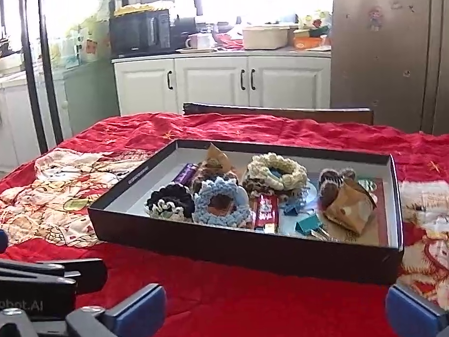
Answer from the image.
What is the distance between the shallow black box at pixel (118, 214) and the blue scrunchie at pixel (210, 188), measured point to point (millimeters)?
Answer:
around 101 mm
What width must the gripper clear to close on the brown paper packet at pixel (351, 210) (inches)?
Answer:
around 1.6 in
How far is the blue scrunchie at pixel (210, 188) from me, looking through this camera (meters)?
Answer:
around 0.379 m
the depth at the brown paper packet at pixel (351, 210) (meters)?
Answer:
around 0.369 m
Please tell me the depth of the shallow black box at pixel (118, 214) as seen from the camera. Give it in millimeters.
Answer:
around 341 mm
